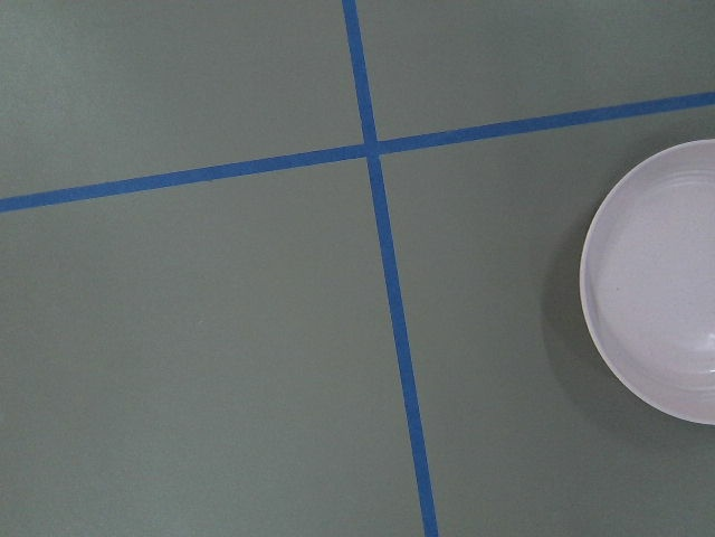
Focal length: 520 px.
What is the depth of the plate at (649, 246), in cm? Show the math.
Physical span ≈ 16.8 cm
Edge pixels: (647, 159), (647, 402)
Apparent span = 402 - 159 = 243 px
Depth = focal length · physical span / apparent span = 520 · 16.8 / 243 = 36.0 cm
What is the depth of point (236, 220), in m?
0.388
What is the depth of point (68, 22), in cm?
39.1
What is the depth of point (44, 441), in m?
0.385
